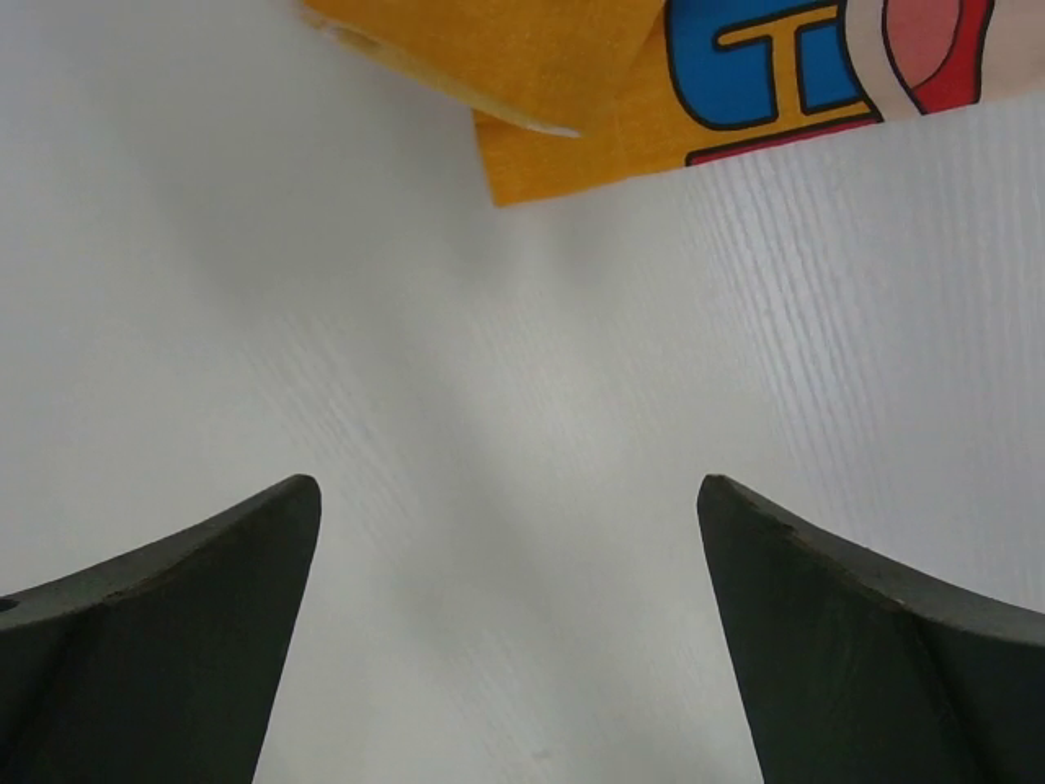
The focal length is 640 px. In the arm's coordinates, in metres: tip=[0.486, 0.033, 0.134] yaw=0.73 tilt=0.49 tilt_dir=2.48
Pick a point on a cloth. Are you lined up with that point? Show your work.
Cloth: at (590, 93)
Going straight down, the gripper lands at: (535, 339)
Error right in the picture ≈ 0.016 m
Error up in the picture ≈ 0.086 m
Picture right, in the arm's axes = (cos(yaw), sin(yaw)) = (cos(0.73), sin(0.73)) = (0.745, 0.667)
Picture up, in the arm's axes = (-sin(yaw), cos(yaw)) = (-0.667, 0.745)
Move = error right × picture right + error up × picture up = 0.016 × (0.745, 0.667) + 0.086 × (-0.667, 0.745) = (-0.045, 0.075) m
Target = tip + move = (0.486, 0.033) + (-0.045, 0.075) = (0.441, 0.108) m
Length of the move = √((-0.045)² + 0.075²) = 0.087 m
Lined up (within 0.02 m)? 0.087 ≥ 0.02, so no
